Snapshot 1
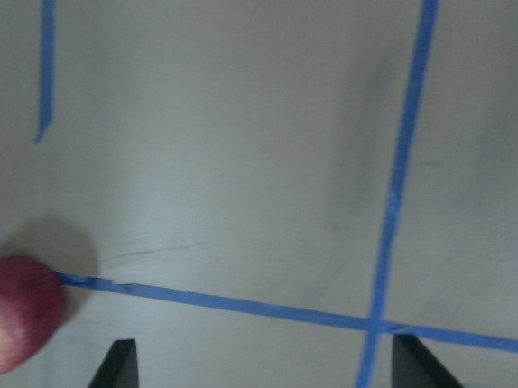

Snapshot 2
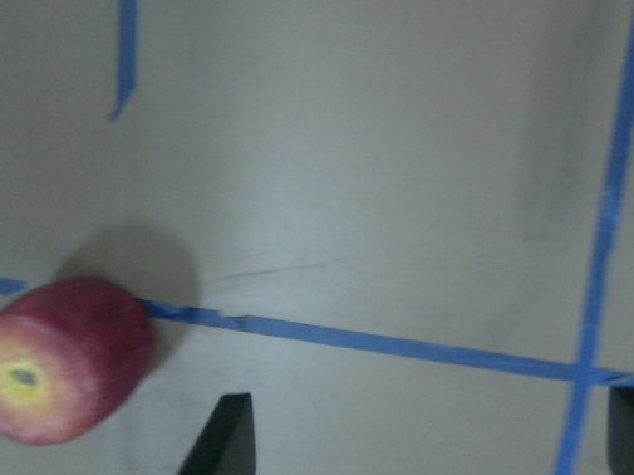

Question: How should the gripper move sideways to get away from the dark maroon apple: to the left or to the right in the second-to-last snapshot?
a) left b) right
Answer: b)

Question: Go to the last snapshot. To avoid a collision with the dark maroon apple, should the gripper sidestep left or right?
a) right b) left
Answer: a)

